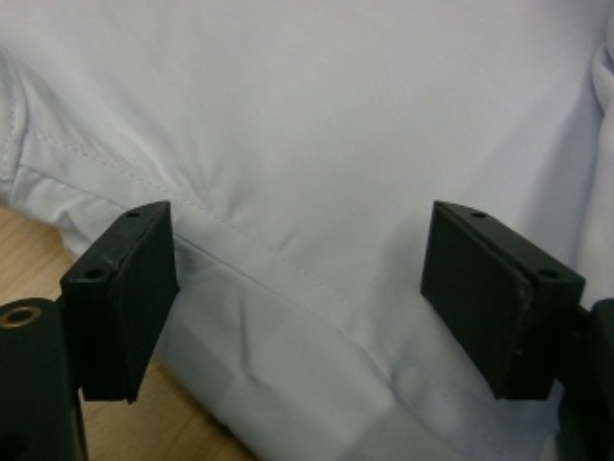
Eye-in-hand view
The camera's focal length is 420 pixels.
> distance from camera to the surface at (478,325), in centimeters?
8.1cm
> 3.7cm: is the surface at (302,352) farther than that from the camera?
Yes
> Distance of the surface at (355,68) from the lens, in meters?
0.140m
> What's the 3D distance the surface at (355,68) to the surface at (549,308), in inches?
3.9in
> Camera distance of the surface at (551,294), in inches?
2.7in
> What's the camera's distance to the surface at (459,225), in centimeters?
8.7cm
